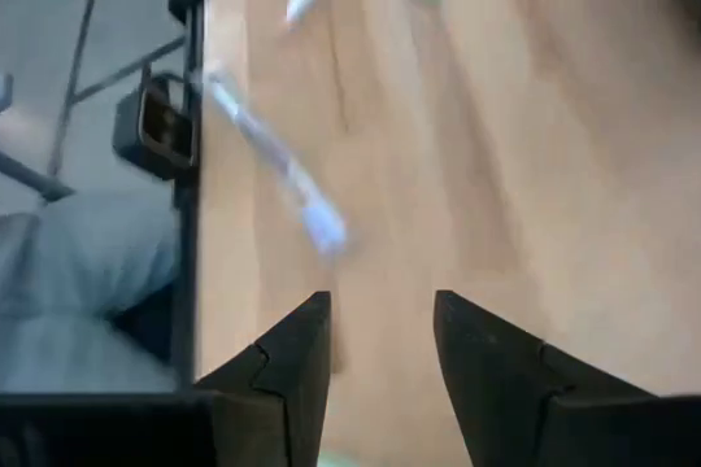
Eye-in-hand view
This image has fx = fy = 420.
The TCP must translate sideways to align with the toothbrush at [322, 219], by 2 cm left.
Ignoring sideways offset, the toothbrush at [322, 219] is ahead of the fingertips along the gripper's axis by 12 cm.
